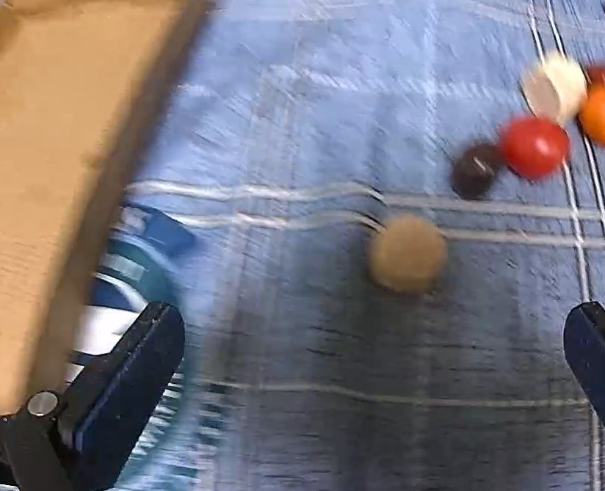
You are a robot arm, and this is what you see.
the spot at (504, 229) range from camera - 7.1 in
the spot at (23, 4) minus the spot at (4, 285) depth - 3.7 in
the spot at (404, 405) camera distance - 6.2 in
